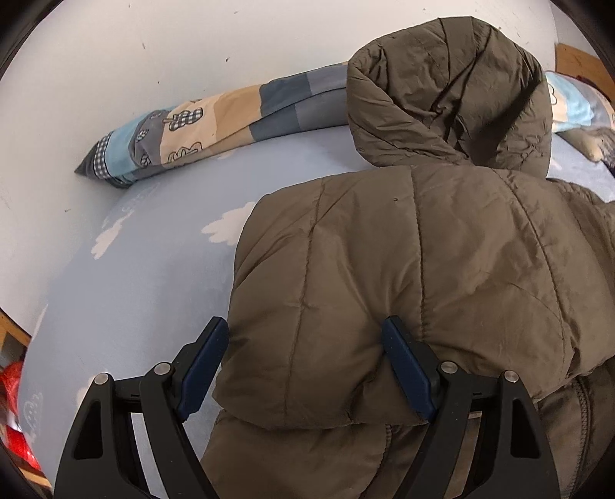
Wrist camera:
Could you work out the distance between pixel 353,394 and pixel 197,289 (centimetres)? -> My estimate is 19.4 centimetres.
Quick one: depth of pixel 192,295 (centimetres)? -> Pixel 192,295 sits about 22.5 centimetres away.
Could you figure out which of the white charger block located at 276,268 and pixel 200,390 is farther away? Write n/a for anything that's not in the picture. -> n/a
Work out how far the patchwork pillow located at 200,127 is from the camera's viewpoint. [centimetres]
Write n/a for anything that's not in the picture. -> I'd estimate 46.4 centimetres.
